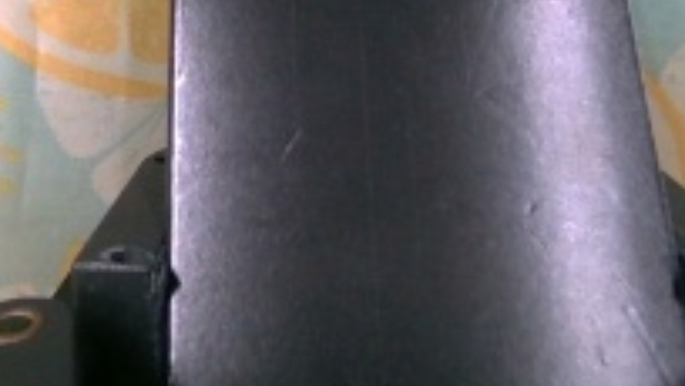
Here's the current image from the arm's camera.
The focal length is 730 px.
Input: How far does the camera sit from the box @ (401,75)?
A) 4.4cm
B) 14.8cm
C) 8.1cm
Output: C) 8.1cm
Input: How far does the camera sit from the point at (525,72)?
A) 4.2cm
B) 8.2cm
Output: B) 8.2cm
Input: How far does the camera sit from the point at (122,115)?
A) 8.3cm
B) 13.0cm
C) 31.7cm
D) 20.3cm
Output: B) 13.0cm
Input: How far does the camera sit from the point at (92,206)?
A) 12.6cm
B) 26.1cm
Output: A) 12.6cm
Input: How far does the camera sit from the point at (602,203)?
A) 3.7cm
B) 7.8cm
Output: B) 7.8cm
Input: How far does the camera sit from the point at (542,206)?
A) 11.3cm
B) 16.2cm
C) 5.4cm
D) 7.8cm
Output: D) 7.8cm
